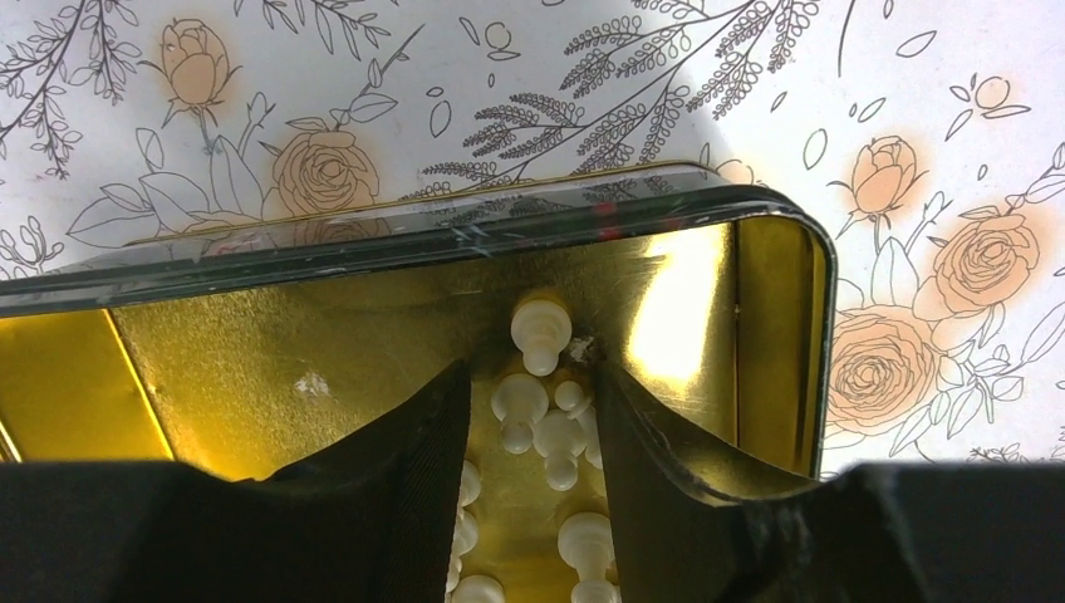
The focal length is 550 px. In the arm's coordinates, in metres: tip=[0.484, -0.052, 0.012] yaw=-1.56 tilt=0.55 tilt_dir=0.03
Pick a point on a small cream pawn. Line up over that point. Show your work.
Small cream pawn: pixel (556, 432)
Spot straight below the gripper: (534, 374)
Offset right in the picture ≈ 0.006 m
Offset up in the picture ≈ -0.015 m
Picture right, in the arm's axes = (cos(yaw), sin(yaw)) = (cos(-1.56), sin(-1.56)) = (0.011, -1.000)
Picture up, in the arm's axes = (-sin(yaw), cos(yaw)) = (1.000, 0.011)
Move = offset right × picture right + offset up × picture up = 0.006 × (0.011, -1.000) + (-0.015) × (1.000, 0.011) = (-0.015, -0.006) m
New position = tip + move = (0.484, -0.052) + (-0.015, -0.006) = (0.469, -0.058) m
Distance to move = √((-0.015)² + (-0.006)²) = 0.016 m
Already lined up (within 0.02 m)? 0.016 < 0.02, so yes
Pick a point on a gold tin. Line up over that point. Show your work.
Gold tin: pixel (212, 348)
Spot straight below the gripper: (534, 374)
Offset right in the picture ≈ -0.091 m
Offset up in the picture ≈ 0.007 m
Picture right, in the arm's axes = (cos(yaw), sin(yaw)) = (cos(-1.56), sin(-1.56)) = (0.011, -1.000)
Picture up, in the arm's axes = (-sin(yaw), cos(yaw)) = (1.000, 0.011)
Move = offset right × picture right + offset up × picture up = -0.091 × (0.011, -1.000) + 0.007 × (1.000, 0.011) = (0.006, 0.091) m
New position = tip + move = (0.484, -0.052) + (0.006, 0.091) = (0.490, 0.039) m
Distance to move = √(0.006² + 0.091²) = 0.091 m
Already lined up (within 0.02 m)? 0.091 ≥ 0.02, so no
